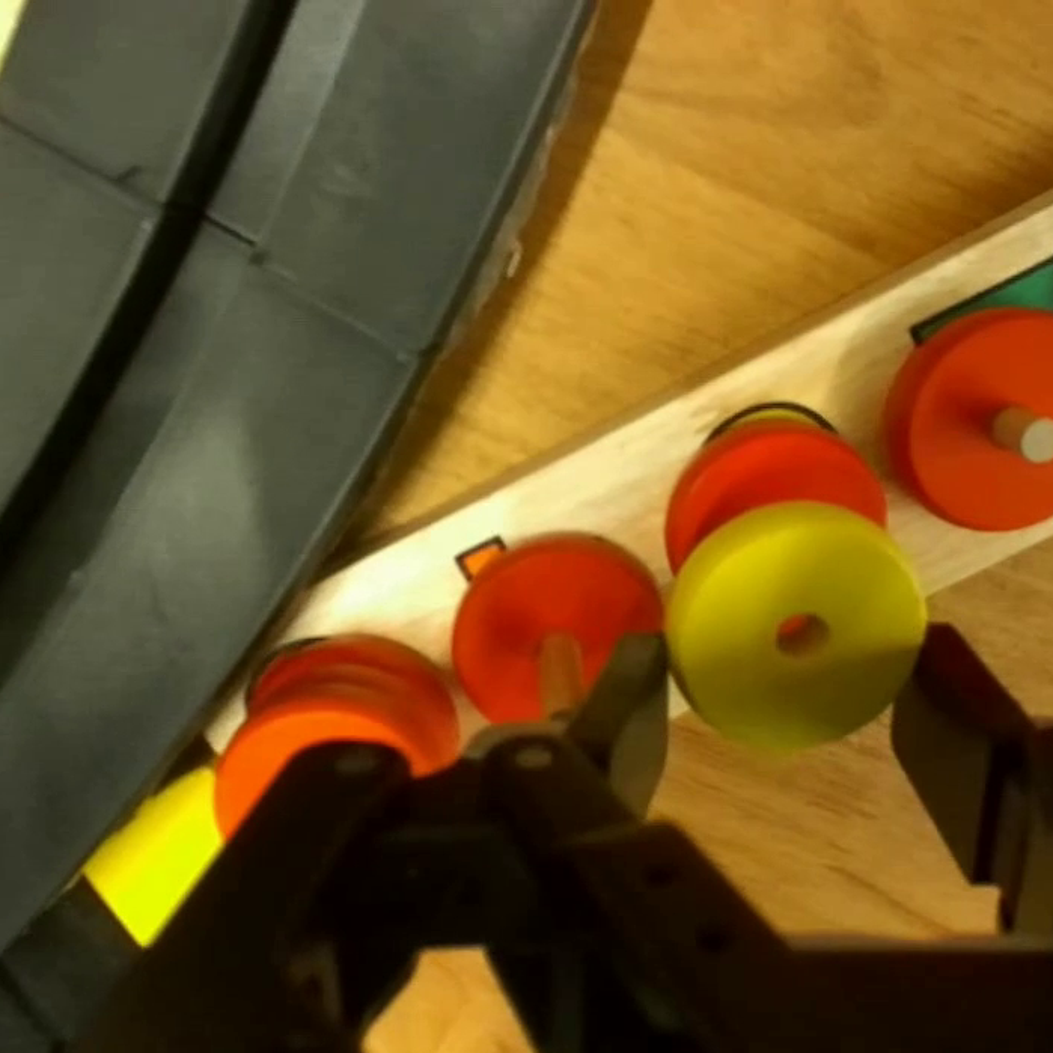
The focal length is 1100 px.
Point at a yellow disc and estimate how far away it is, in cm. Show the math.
Location: (793, 597)
Edges: (678, 682), (910, 566)
Size in pixels = √((910 - 678)² + (682 - 566)²) = 259 px
Actual size ≈ 3.5 cm
Distance from the camera = focal length · actual size / size in pixels = 1100 · 3.5 / 259 = 14.9 cm
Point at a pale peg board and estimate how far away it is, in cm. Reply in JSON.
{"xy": [592, 487], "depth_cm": 18.8}
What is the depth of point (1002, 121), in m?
0.187
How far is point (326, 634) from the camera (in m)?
0.193
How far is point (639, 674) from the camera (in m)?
0.146
